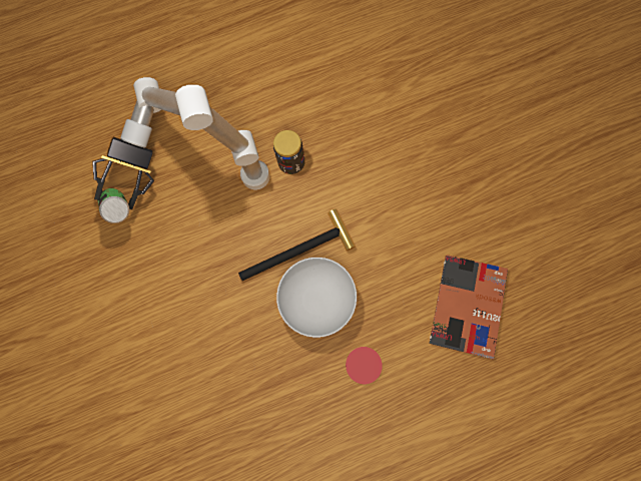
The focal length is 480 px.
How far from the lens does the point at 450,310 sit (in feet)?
3.875

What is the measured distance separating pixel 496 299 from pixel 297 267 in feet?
1.625

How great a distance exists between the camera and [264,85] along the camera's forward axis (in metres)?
1.364

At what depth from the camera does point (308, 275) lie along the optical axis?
1.211m

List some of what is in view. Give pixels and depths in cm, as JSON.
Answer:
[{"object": "book", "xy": [469, 307], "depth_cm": 118.1}, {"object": "hammer", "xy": [304, 247], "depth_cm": 121.9}, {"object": "coaster", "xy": [364, 365], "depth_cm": 116.5}, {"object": "jar", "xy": [288, 151], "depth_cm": 117.8}]

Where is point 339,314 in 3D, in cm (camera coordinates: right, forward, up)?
(4.6, 118.4, -18.2)

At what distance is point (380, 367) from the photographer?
116.2 centimetres

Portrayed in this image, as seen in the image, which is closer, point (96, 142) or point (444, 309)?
point (444, 309)

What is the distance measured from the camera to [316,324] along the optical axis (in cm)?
118.3

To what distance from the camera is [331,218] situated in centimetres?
124.2

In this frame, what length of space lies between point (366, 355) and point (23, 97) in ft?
3.952

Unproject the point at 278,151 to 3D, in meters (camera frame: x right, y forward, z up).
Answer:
(-0.102, 1.179, 0.218)

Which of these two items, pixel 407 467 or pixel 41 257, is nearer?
pixel 407 467

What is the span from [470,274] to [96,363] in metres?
0.956

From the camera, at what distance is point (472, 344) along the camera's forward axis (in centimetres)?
116.0

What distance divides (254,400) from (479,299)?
60.1 cm

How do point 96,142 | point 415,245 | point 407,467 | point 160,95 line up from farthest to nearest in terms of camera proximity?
point 96,142, point 415,245, point 407,467, point 160,95

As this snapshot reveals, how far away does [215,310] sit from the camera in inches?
47.77
